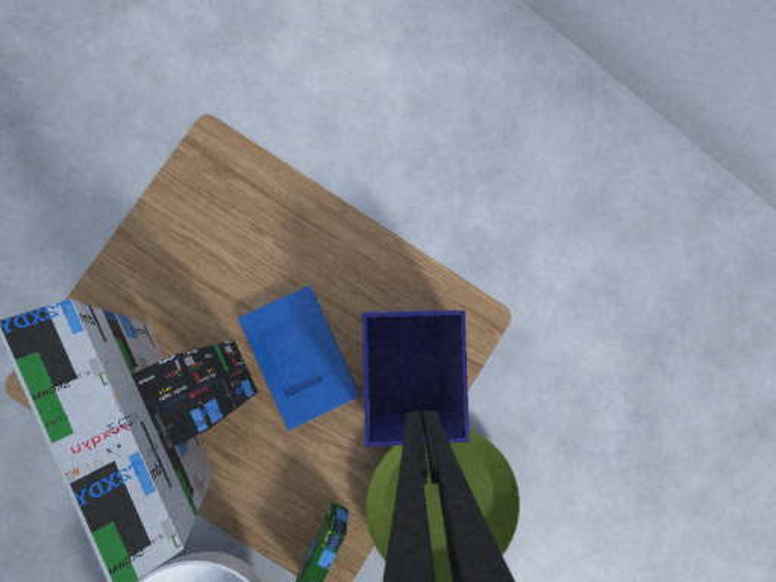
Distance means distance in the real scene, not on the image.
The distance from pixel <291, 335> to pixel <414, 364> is 0.137m.
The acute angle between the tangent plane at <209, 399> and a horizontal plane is 90 deg.
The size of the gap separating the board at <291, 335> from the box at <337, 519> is 0.090m.
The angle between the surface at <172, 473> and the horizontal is 69 deg.
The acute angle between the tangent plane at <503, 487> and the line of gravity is 54 deg.
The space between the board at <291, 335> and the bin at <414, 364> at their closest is 0.006m.
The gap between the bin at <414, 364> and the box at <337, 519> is 0.096m.
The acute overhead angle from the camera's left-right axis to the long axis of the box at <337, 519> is 63 deg.
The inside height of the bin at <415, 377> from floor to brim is 0.070m.
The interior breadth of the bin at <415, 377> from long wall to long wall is 0.083m.
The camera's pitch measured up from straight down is 4 deg.
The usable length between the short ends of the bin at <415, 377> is 0.107m.
